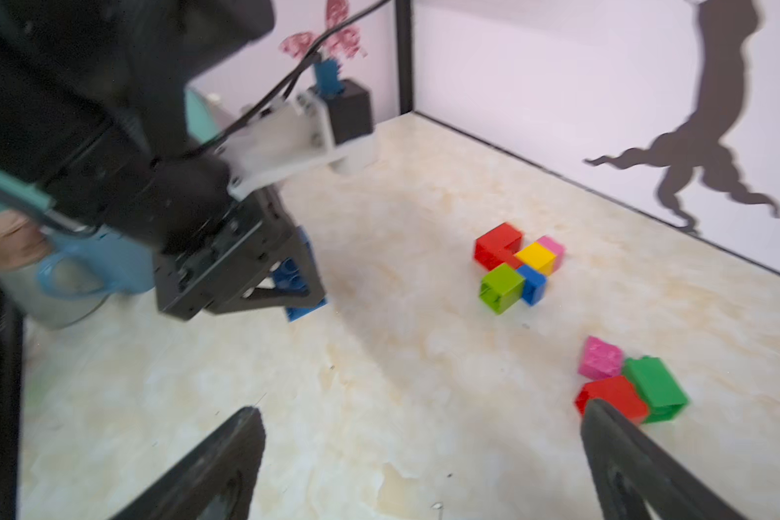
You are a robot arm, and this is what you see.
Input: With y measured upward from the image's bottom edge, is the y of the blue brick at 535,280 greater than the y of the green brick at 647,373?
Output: yes
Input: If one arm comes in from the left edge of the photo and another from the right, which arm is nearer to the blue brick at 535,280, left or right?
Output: right
